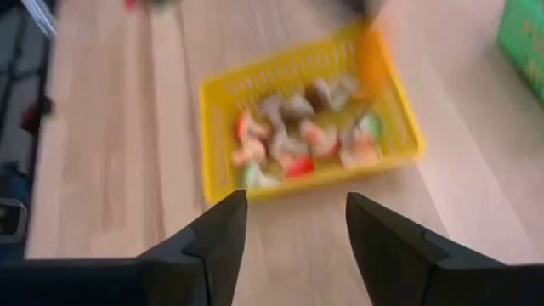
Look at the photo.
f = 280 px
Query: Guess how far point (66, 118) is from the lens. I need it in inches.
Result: about 14.4 in
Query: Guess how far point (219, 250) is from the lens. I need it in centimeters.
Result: about 6.8 cm
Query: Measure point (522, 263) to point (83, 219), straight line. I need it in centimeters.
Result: about 39.5 cm
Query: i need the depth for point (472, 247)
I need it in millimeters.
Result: about 191 mm
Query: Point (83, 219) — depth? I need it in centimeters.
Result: about 30.2 cm
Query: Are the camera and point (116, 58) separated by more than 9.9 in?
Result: yes
